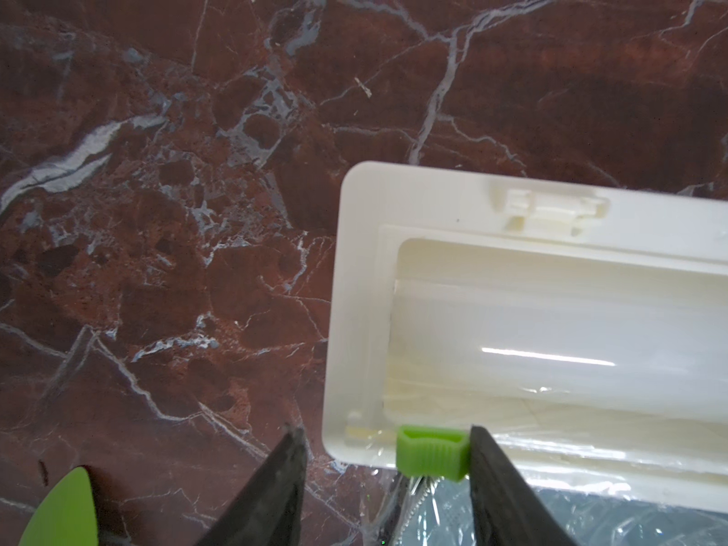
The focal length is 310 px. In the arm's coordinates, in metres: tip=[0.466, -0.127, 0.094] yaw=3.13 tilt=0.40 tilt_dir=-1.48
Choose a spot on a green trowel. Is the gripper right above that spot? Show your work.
Green trowel: pixel (64, 518)
Spot straight below the gripper: (392, 354)
Error right in the picture ≈ -0.200 m
Error up in the picture ≈ -0.095 m
Picture right, in the arm's axes = (cos(yaw), sin(yaw)) = (cos(3.13), sin(3.13)) = (-1.000, 0.012)
Picture up, in the arm's axes = (-sin(yaw), cos(yaw)) = (-0.012, -1.000)
Move = error right * picture right + error up * picture up = -0.200 * (-1.000, 0.012) + (-0.095) * (-0.012, -1.000) = (0.201, 0.093) m
Goal = tip + move = (0.466, -0.127) + (0.201, 0.093) = (0.667, -0.034) m
Length of the move = sqrt(0.201^2 + 0.093^2) = 0.221 m
Lined up (within 0.02 m)? 0.221 >= 0.02, so no
